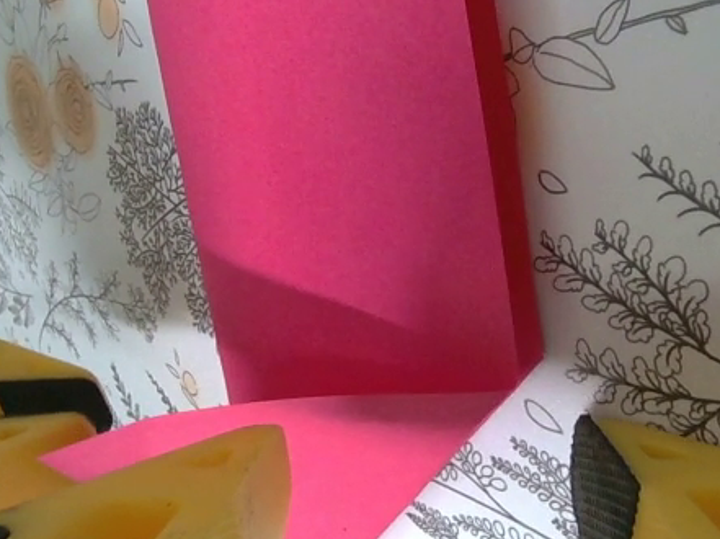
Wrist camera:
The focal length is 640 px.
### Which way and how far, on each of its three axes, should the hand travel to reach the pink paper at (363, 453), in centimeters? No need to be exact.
1 cm left, then 2 cm down, then 2 cm forward

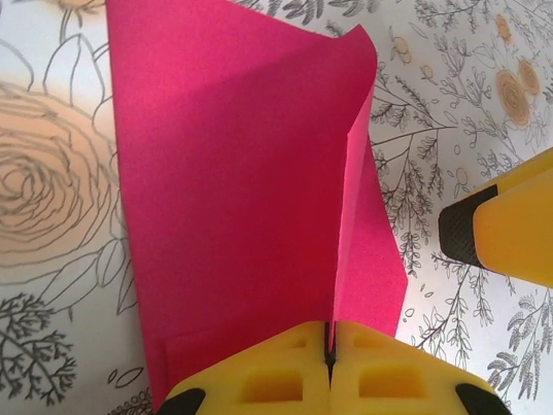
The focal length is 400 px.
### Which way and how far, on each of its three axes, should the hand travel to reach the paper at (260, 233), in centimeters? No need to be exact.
2 cm left, then 1 cm up, then 3 cm forward

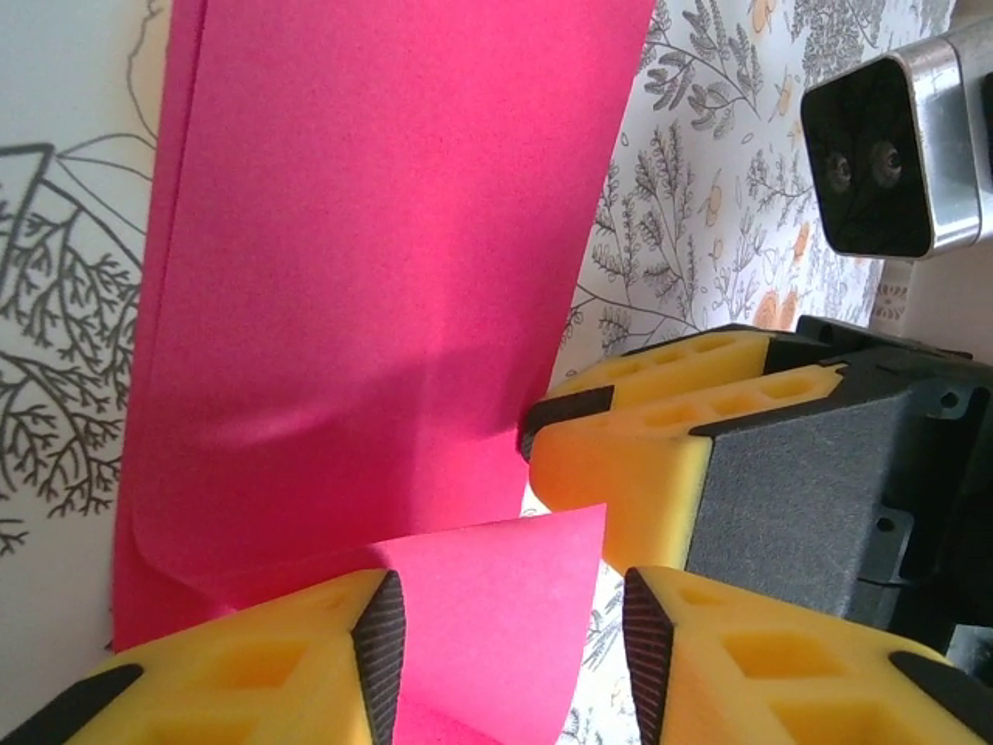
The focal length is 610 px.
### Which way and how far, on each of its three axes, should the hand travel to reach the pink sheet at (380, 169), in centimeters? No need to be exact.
2 cm left, then 6 cm up, then 3 cm forward

